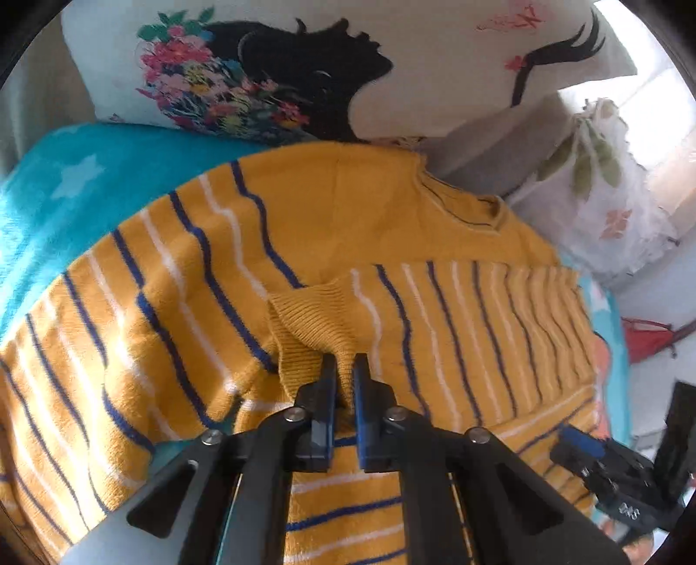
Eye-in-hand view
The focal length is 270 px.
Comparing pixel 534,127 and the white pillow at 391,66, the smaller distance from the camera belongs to the white pillow at 391,66.
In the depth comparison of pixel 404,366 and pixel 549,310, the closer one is pixel 404,366.
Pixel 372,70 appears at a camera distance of 108 millimetres.
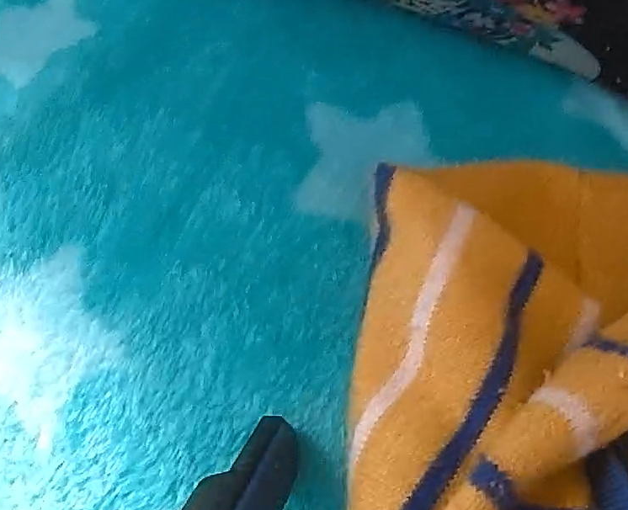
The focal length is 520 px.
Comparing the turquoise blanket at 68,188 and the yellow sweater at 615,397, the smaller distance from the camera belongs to the yellow sweater.
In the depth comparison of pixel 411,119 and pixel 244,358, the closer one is pixel 244,358.
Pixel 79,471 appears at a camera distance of 118 millimetres.
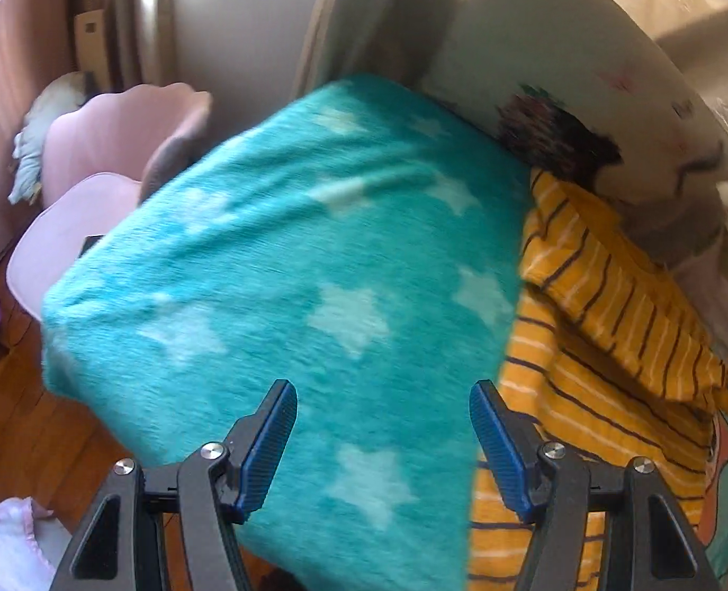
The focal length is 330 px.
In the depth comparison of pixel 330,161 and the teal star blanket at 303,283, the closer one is the teal star blanket at 303,283.
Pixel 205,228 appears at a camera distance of 227 millimetres.
